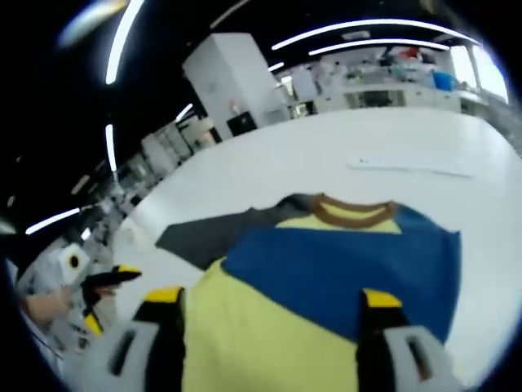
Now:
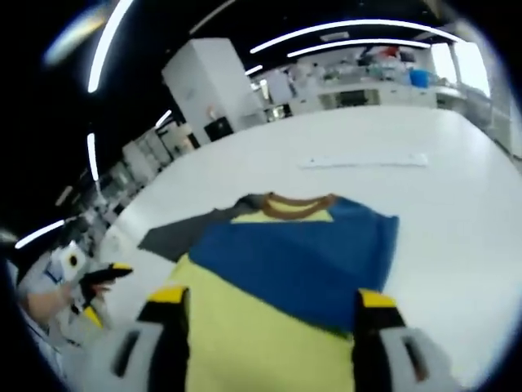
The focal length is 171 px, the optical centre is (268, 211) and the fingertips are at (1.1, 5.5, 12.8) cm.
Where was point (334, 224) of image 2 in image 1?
[403, 237]
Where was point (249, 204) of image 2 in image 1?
[296, 205]
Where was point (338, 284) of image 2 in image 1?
[412, 307]
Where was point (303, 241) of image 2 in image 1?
[372, 256]
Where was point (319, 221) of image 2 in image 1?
[386, 233]
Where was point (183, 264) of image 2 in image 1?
[213, 272]
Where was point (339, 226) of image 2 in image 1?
[408, 240]
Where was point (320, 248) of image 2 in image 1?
[392, 266]
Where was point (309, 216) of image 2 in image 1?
[375, 225]
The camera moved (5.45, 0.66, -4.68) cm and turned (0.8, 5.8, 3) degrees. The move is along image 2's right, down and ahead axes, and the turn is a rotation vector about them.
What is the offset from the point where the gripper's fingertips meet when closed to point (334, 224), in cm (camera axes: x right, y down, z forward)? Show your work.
Match in image 1: (403, 237)
Lens distortion: too large to triangulate
Depth by eye ≈ 21.4 cm
Right of the camera ≈ 8.7 cm
Down from the camera ≈ 1.8 cm
From the fingertips = (right, down, depth) − fingertips = (8.7, 1.8, 21.4) − (1.1, 5.5, 12.8) = (7.6, -3.7, 8.6) cm
Would the fingertips close on that exact spot? no
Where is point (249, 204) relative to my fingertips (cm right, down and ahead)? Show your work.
Match in image 1: (296, 205)
Lens distortion: small
Without the rotation = (296, 205) rotated by (-0.8, -5.8, -3) degrees = (278, 206)
Parallax in x = 278 − 249 = 29 px
Pixels from centre = 278 − 268 = 10 px
Depth = (focal length × move right − pixels from centre × move ahead) / parallax = (171 × 5.45 − 10 × (-4.68)) / 29 = (931.95 − (-46.8)) / 29 = 978.75 / 29 = 33.8 cm
Right of the camera ≈ -3.9 cm
Down from the camera ≈ -1.3 cm
From the fingertips = (right, down, depth) − fingertips = (-3.9, -1.3, 33.8) − (1.1, 5.5, 12.8) = (-5.0, -6.8, 21.0) cm
Would the fingertips close on that exact spot? no
